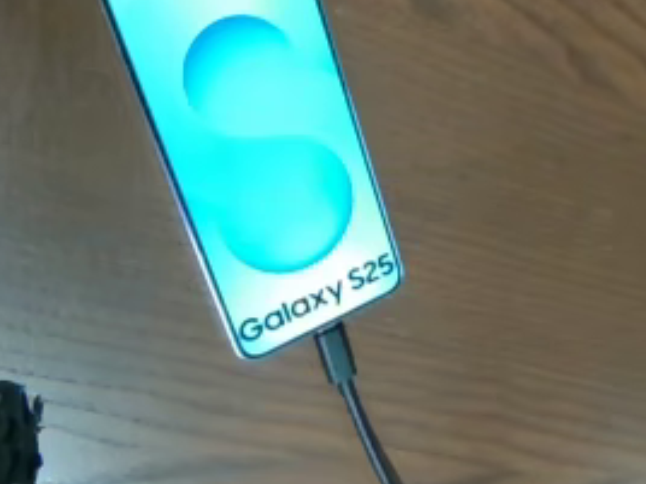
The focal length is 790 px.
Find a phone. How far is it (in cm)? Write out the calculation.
Pixel: (213, 6)
Edges: (165, 167), (353, 108)
Apparent span = sqrt((353 - 165)^2 + (167 - 108)^2) = 197 px
Physical span ≈ 6.9 cm
Distance = focal length * physical span / apparent span = 790 * 6.9 / 197 = 27.7 cm
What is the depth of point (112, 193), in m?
0.259
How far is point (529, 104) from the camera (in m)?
0.333
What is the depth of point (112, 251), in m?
0.262
